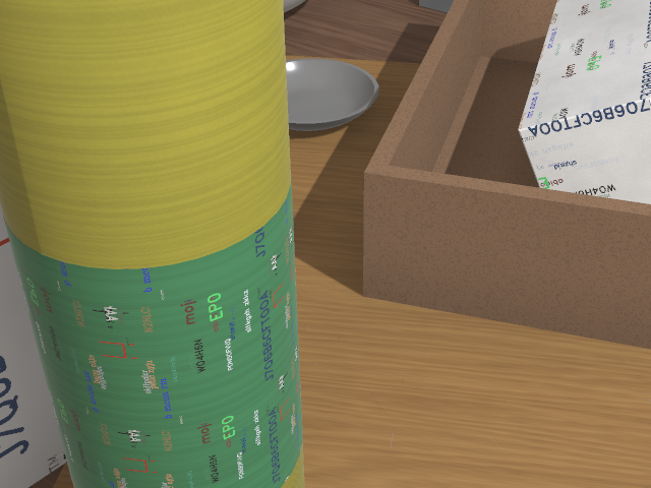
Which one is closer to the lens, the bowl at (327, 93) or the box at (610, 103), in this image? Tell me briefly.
The box is nearer.
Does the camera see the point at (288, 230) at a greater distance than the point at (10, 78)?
yep
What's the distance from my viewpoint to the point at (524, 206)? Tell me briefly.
43.8 centimeters or so.
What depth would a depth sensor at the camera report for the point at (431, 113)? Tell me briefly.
The camera is 55.2 centimeters from the point at (431, 113).
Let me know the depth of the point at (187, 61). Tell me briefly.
Approximately 23.5 centimeters.
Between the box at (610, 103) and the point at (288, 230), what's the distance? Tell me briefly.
24.7 centimeters or so.
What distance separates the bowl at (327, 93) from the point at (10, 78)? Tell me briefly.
Roughly 44.5 centimeters.
